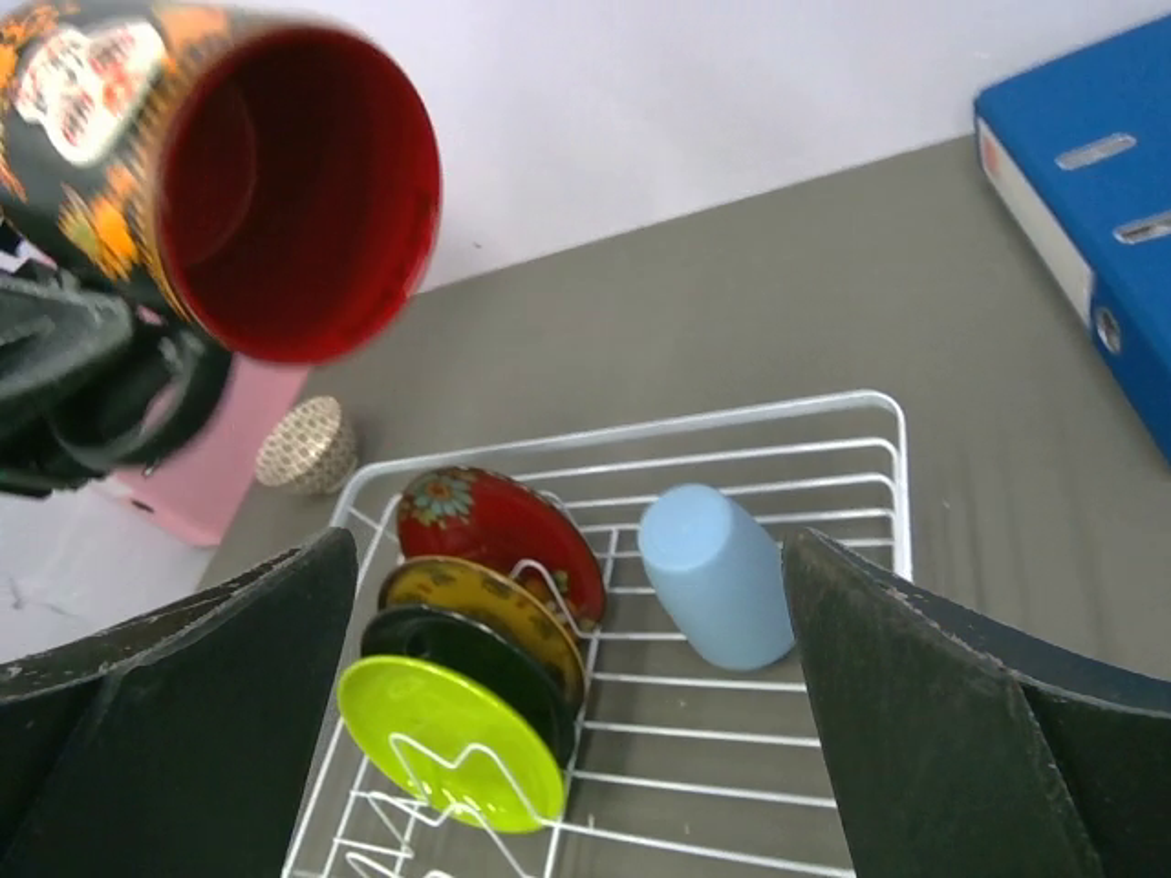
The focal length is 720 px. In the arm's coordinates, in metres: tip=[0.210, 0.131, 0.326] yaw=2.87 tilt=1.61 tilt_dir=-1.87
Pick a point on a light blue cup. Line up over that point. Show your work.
Light blue cup: at (709, 558)
Going straight down, the gripper lands at: (868, 863)
Error right in the picture ≈ -0.023 m
Error up in the picture ≈ 0.114 m
Picture right, in the arm's axes = (cos(yaw), sin(yaw)) = (cos(2.87), sin(2.87)) = (-0.963, 0.268)
Picture up, in the arm's axes = (-sin(yaw), cos(yaw)) = (-0.268, -0.963)
Move = error right × picture right + error up × picture up = -0.023 × (-0.963, 0.268) + 0.114 × (-0.268, -0.963) = (-0.008, -0.116) m
Target = tip + move = (0.210, 0.131) + (-0.008, -0.116) = (0.202, 0.015) m
Distance to move = √((-0.008)² + (-0.116)²) = 0.116 m
Already lined up (within 0.02 m)? 0.116 ≥ 0.02, so no
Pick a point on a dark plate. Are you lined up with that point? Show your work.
Dark plate: at (425, 631)
Going straight down, the gripper lands at: (868, 863)
Error right in the picture ≈ -0.199 m
Error up in the picture ≈ 0.119 m
Picture right, in the arm's axes = (cos(yaw), sin(yaw)) = (cos(2.87), sin(2.87)) = (-0.963, 0.268)
Picture up, in the arm's axes = (-sin(yaw), cos(yaw)) = (-0.268, -0.963)
Move = error right × picture right + error up × picture up = -0.199 × (-0.963, 0.268) + 0.119 × (-0.268, -0.963) = (0.160, -0.168) m
Target = tip + move = (0.210, 0.131) + (0.160, -0.168) = (0.370, -0.037) m
Distance to move = √(0.160² + (-0.168)²) = 0.232 m
Lined up (within 0.02 m)? 0.232 ≥ 0.02, so no
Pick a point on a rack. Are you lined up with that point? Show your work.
Rack: at (698, 769)
Going straight down, the gripper lands at: (868, 863)
Error right in the picture ≈ -0.083 m
Error up in the picture ≈ 0.058 m
Picture right, in the arm's axes = (cos(yaw), sin(yaw)) = (cos(2.87), sin(2.87)) = (-0.963, 0.268)
Picture up, in the arm's axes = (-sin(yaw), cos(yaw)) = (-0.268, -0.963)
Move = error right × picture right + error up × picture up = -0.083 × (-0.963, 0.268) + 0.058 × (-0.268, -0.963) = (0.064, -0.078) m
Target = tip + move = (0.210, 0.131) + (0.064, -0.078) = (0.274, 0.053) m
Distance to move = √(0.064² + (-0.078)²) = 0.101 m
Lined up (within 0.02 m)? 0.101 ≥ 0.02, so no
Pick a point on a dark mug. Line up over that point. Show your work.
Dark mug: at (225, 163)
Going straight down, the gripper lands at: (868, 863)
Error right in the picture ≈ -0.119 m
Error up in the picture ≈ 0.178 m
Picture right, in the arm's axes = (cos(yaw), sin(yaw)) = (cos(2.87), sin(2.87)) = (-0.963, 0.268)
Picture up, in the arm's axes = (-sin(yaw), cos(yaw)) = (-0.268, -0.963)
Move = error right × picture right + error up × picture up = -0.119 × (-0.963, 0.268) + 0.178 × (-0.268, -0.963) = (0.067, -0.203) m
Target = tip + move = (0.210, 0.131) + (0.067, -0.203) = (0.277, -0.072) m
Distance to move = √(0.067² + (-0.203)²) = 0.214 m
Already lined up (within 0.02 m)? 0.214 ≥ 0.02, so no
